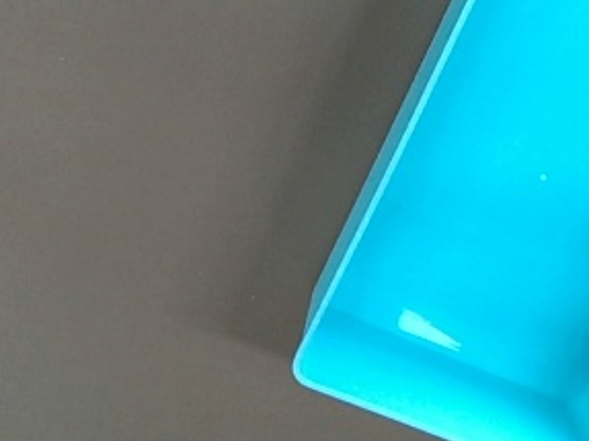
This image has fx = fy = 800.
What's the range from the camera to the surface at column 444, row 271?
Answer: 58.0 cm.
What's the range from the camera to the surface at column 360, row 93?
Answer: 53.8 cm.
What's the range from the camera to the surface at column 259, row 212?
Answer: 57.1 cm.
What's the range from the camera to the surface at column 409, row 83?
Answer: 53.5 cm.
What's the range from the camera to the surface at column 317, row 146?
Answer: 55.2 cm.
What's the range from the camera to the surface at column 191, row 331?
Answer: 60.7 cm.
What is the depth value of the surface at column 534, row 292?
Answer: 58.3 cm.
